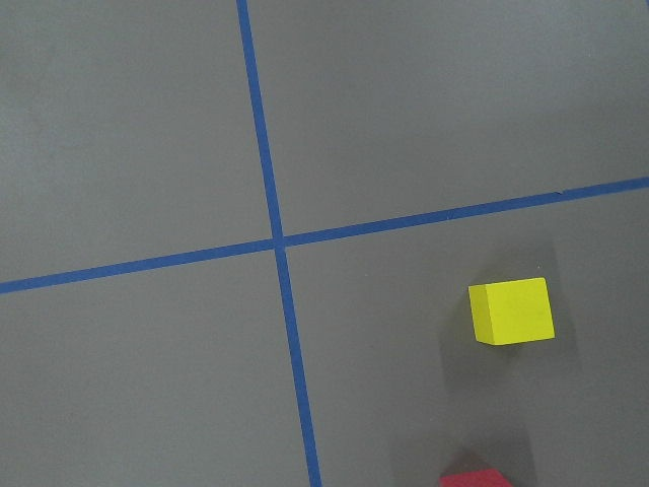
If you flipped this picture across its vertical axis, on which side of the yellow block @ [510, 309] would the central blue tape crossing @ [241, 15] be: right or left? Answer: right
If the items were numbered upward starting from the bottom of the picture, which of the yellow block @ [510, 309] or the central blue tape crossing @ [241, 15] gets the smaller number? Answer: the yellow block
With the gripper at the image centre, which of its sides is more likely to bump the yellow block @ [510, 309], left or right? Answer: right
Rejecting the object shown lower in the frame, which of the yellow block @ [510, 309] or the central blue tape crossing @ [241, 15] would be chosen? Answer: the central blue tape crossing
